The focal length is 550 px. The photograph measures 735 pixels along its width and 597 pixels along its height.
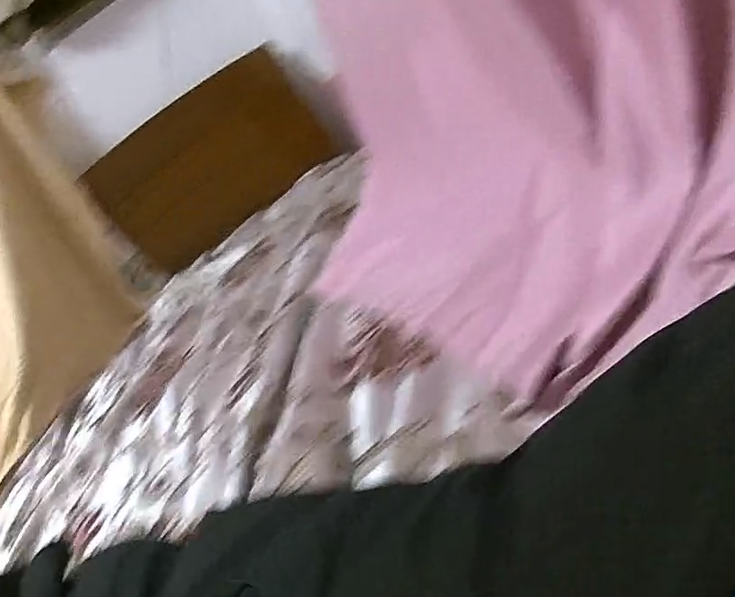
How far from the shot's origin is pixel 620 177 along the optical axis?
381 millimetres

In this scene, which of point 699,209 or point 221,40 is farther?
point 221,40

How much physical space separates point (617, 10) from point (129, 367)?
4.103 feet

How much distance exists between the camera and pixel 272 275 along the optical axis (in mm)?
983

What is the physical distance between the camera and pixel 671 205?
0.326 metres

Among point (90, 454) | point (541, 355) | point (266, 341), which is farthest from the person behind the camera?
point (90, 454)

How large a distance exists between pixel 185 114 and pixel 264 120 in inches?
9.72

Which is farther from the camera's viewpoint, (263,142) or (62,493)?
(263,142)

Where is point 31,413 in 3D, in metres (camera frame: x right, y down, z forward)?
(-0.816, 0.211, 1.127)

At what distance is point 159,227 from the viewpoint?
5.188 ft

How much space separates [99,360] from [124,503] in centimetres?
88.1

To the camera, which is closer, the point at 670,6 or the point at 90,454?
the point at 670,6

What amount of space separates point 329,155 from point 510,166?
1.238 m

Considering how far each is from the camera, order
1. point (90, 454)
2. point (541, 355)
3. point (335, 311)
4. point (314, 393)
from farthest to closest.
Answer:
1. point (90, 454)
2. point (335, 311)
3. point (314, 393)
4. point (541, 355)

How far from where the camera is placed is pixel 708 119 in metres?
0.285

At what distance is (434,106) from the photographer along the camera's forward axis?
0.566 m

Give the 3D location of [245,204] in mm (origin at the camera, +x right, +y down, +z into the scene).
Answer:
(-373, -291, 1636)

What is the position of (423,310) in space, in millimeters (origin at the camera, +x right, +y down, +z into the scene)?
(50, 11, 496)

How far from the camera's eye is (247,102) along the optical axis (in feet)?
5.274

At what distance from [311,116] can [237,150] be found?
244 millimetres

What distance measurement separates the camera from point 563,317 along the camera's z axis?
1.211ft

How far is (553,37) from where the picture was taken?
35.2 cm

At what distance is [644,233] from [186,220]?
4.813ft
